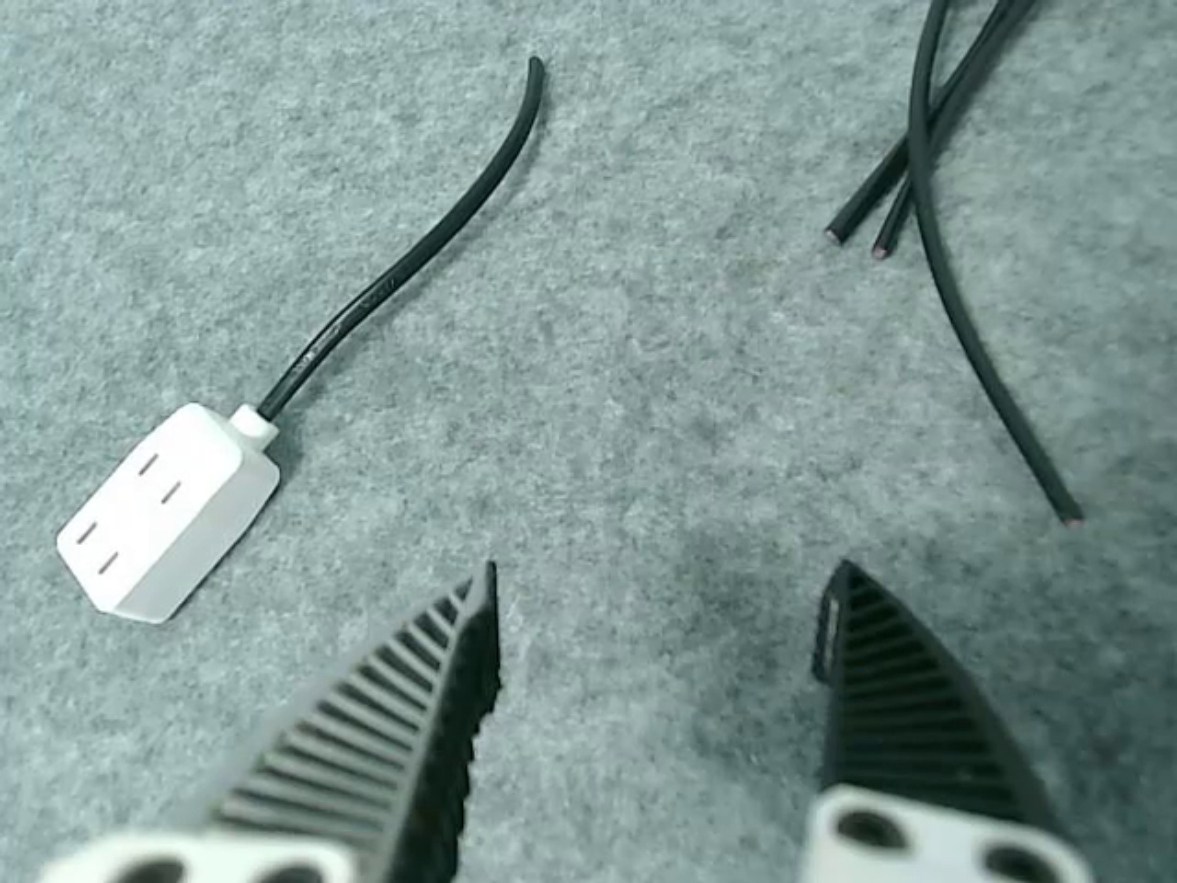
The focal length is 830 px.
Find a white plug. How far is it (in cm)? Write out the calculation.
Location: (197, 479)
Edge pixels: (90, 601), (257, 414)
Size in the image = sqrt((257 - 90)**2 + (601 - 414)**2) = 251 px
Actual size ~ 5.7 cm
Distance = focal length * actual size / size in the image = 830 * 5.7 / 251 = 18.8 cm
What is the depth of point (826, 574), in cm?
16.0
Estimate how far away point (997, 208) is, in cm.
17.6
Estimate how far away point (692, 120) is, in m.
0.209
